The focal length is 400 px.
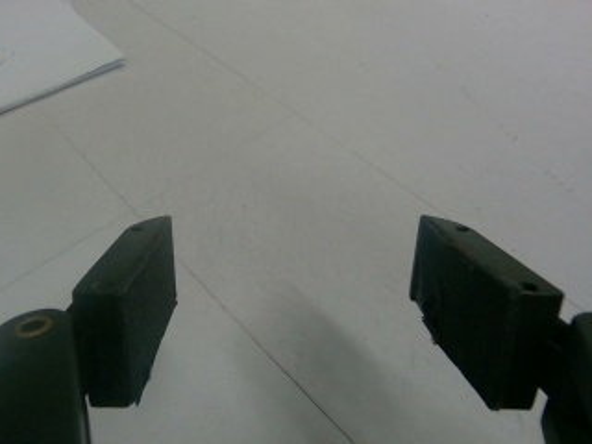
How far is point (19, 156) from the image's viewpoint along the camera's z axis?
0.158m

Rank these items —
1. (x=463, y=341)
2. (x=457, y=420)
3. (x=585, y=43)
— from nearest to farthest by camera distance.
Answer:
(x=463, y=341)
(x=457, y=420)
(x=585, y=43)

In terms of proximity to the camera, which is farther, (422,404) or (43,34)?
(43,34)

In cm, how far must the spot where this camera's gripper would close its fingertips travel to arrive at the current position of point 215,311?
3.9

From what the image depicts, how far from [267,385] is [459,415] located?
0.058 m

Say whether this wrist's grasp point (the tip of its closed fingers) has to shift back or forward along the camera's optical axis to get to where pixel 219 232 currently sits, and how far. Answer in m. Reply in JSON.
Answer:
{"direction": "forward", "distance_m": 0.037}

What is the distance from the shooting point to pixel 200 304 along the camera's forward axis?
132 millimetres

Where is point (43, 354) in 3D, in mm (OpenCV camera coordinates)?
(-37, 19, 55)

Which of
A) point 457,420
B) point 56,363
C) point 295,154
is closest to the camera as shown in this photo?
point 56,363

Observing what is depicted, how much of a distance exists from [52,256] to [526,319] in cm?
13.9

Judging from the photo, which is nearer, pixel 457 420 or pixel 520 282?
pixel 520 282

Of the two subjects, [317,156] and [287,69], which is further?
[287,69]

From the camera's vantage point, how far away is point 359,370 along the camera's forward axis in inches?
5.00

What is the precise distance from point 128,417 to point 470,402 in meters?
0.101

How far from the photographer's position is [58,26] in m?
0.215

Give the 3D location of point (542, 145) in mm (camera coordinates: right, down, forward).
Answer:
(121, -38, 209)

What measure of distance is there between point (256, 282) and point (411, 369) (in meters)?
0.057

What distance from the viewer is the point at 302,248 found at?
151 millimetres

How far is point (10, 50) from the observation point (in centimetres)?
19.7

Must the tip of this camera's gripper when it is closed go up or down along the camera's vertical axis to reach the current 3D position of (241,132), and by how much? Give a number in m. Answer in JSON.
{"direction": "up", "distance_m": 0.048}

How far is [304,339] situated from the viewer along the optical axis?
130 mm

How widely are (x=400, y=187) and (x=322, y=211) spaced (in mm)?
38

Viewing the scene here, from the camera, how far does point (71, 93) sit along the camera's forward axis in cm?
18.5

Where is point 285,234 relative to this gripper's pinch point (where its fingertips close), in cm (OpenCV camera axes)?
(-0.2, -0.2, 4.1)

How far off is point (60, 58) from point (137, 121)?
6.5 cm

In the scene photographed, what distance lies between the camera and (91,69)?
0.639ft

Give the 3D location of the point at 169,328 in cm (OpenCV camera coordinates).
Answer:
(-4.1, 3.4, 12.5)
